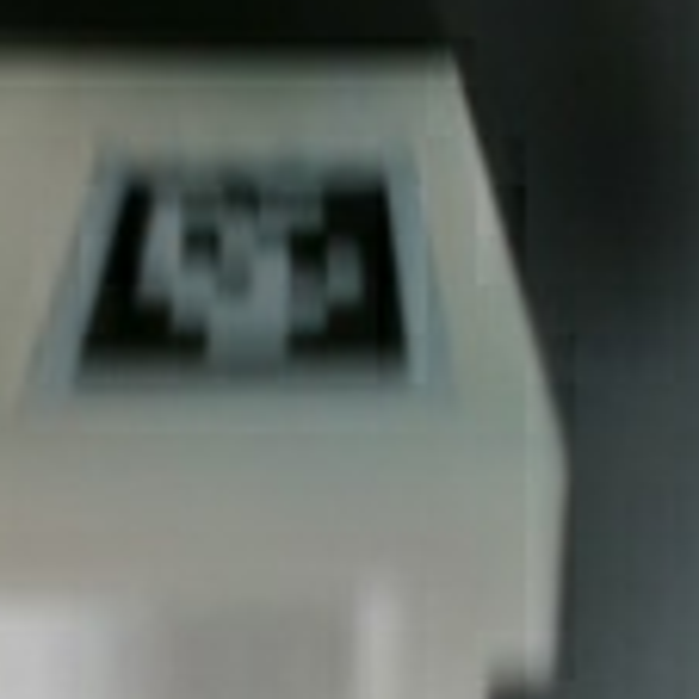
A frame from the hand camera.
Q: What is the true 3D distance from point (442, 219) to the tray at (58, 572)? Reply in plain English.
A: Taking depth into account, point (442, 219) and the tray at (58, 572) are 0.033 m apart.
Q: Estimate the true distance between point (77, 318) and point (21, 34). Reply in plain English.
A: The estimated distance from point (21, 34) to point (77, 318) is 0.034 m.
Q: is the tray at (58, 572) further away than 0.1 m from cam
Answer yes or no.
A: No.
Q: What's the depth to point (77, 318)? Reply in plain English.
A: From the viewpoint of this photo, point (77, 318) is 0.064 m away.
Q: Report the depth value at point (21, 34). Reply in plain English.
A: The depth at point (21, 34) is 0.092 m.
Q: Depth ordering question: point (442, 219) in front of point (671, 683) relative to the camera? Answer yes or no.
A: Yes.
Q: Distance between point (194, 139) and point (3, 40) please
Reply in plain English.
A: The segment joining point (194, 139) and point (3, 40) has a length of 0.022 m.
